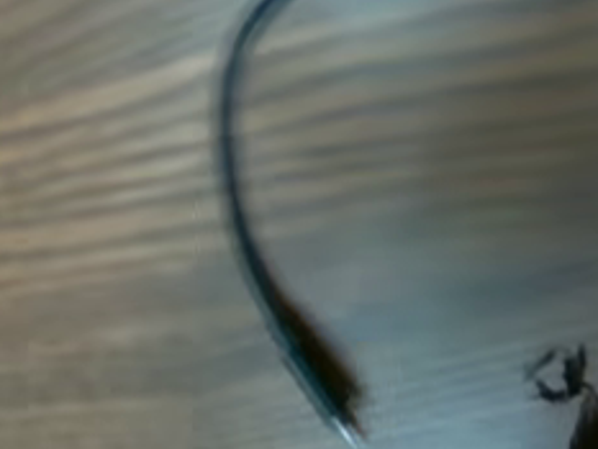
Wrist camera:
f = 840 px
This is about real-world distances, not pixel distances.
how far apart the point at (11,34) and the point at (32,319) Answer: The point at (11,34) and the point at (32,319) are 0.086 meters apart.
Distance, the point at (576,327) to the point at (34,234)? Answer: distance from the point at (576,327) to the point at (34,234) is roughly 0.146 meters
Tell me how far into the scene the point at (576,327) sits, measured from the camera. Answer: The point at (576,327) lies at roughly 0.215 meters from the camera.
If I'm looking through this camera, how far away is the point at (553,368)? Answer: The depth of the point at (553,368) is 0.219 meters.
For this image, determine the depth of the point at (34,234). Answer: The picture puts the point at (34,234) at a depth of 0.237 meters.
At what distance from the camera does the point at (44,191) appear? Answer: The depth of the point at (44,191) is 0.232 meters.
Is the point at (32,319) in excess of 0.6 meters from the lens? Answer: nope
Give the depth of the point at (96,247) relative to the camera. Answer: The point at (96,247) is at a depth of 0.234 meters.
